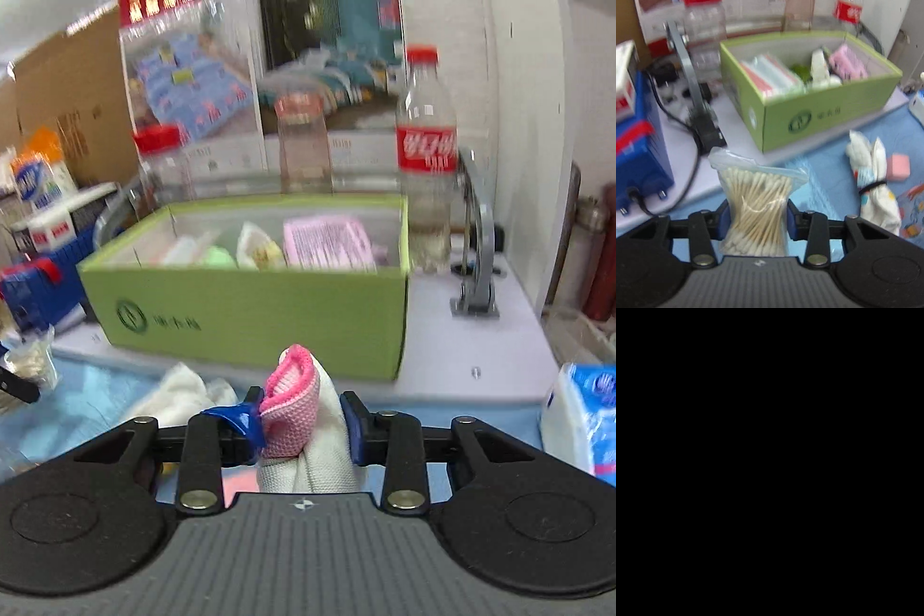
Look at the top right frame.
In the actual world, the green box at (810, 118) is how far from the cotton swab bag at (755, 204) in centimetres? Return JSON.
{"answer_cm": 15.0}

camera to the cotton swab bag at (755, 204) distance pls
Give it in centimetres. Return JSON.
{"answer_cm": 13.0}

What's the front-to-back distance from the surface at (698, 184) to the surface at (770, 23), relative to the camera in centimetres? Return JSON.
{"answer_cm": 9.7}

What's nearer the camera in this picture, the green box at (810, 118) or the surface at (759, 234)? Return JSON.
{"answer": "surface at (759, 234)"}

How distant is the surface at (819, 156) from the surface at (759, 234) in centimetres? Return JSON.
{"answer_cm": 18.4}

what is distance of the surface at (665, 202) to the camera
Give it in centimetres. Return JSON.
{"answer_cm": 20.6}

